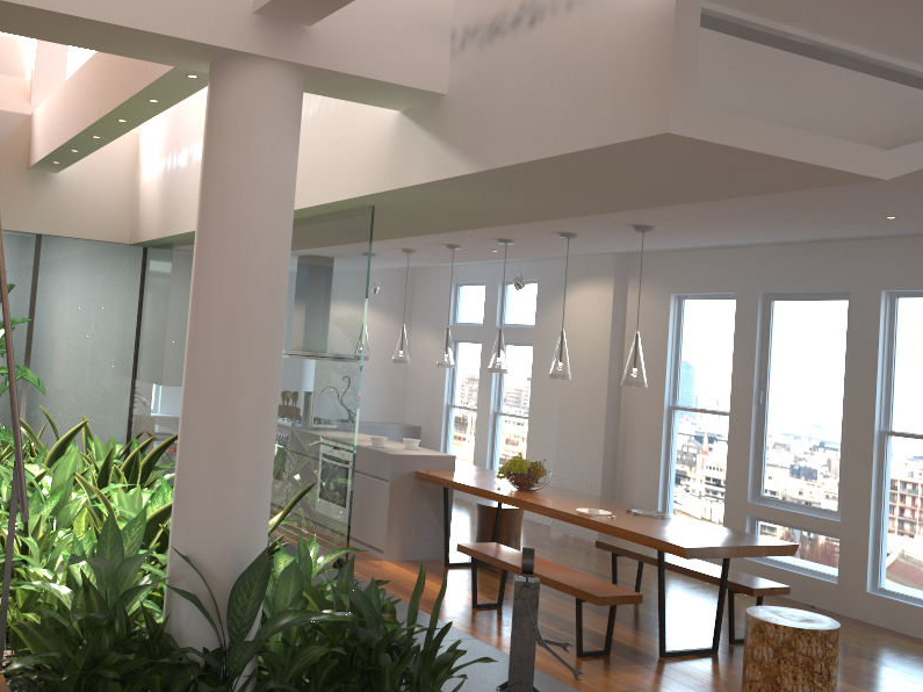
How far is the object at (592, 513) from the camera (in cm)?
655.6
